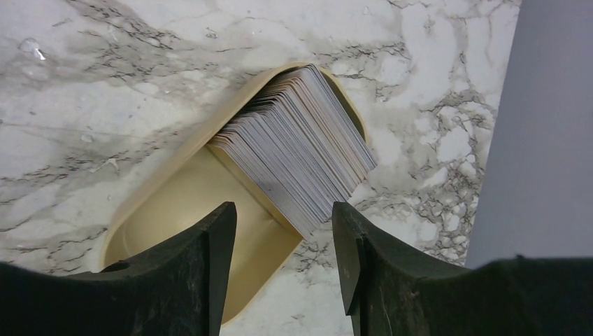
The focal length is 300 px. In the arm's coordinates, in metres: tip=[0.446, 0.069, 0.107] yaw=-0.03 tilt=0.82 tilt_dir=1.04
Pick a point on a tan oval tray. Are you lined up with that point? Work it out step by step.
Tan oval tray: at (175, 203)
Spot straight below the gripper: (259, 191)
Gap right in the picture ~ -0.044 m
Gap up in the picture ~ -0.014 m
Picture right, in the arm's axes = (cos(yaw), sin(yaw)) = (cos(-0.03), sin(-0.03)) = (1.000, -0.030)
Picture up, in the arm's axes = (-sin(yaw), cos(yaw)) = (0.030, 1.000)
Move = gap right * picture right + gap up * picture up = -0.044 * (1.000, -0.030) + (-0.014) * (0.030, 1.000) = (-0.044, -0.013) m
New position = tip + move = (0.446, 0.069) + (-0.044, -0.013) = (0.402, 0.056) m
Distance to move = sqrt((-0.044)**2 + (-0.013)**2) = 0.046 m
Lined up (within 0.02 m)? 0.046 >= 0.02, so no
